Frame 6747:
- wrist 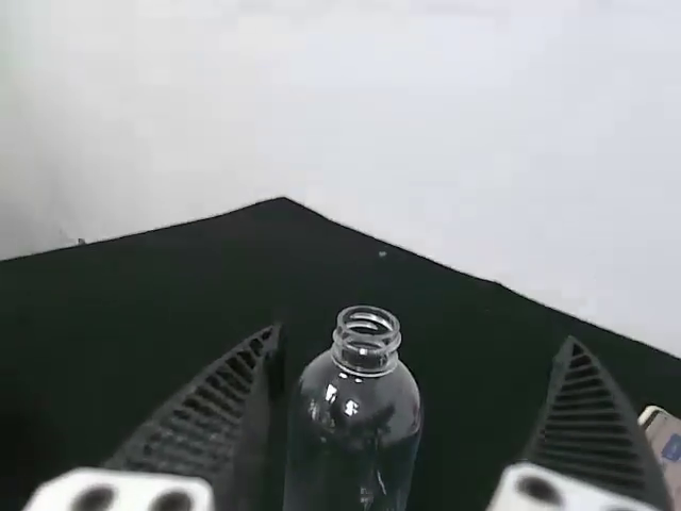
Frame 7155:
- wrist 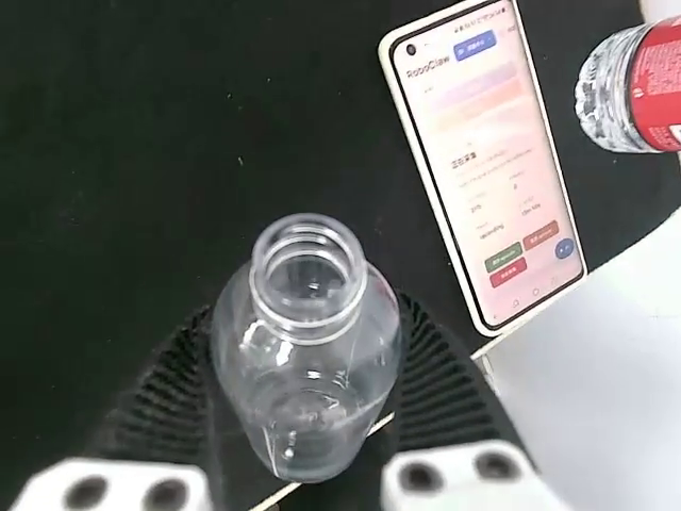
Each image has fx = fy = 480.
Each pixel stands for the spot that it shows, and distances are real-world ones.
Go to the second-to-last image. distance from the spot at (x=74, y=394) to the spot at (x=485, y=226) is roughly 0.369 meters
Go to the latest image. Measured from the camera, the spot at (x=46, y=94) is 0.180 meters away.
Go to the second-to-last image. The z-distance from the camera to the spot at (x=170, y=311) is 0.366 meters.
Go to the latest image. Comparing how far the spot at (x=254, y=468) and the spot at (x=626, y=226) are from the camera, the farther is the spot at (x=626, y=226).
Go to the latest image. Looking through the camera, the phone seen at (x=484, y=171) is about 0.238 meters away.
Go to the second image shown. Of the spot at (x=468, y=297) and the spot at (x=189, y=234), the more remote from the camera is the spot at (x=468, y=297).
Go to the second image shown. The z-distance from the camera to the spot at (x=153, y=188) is 0.197 meters.
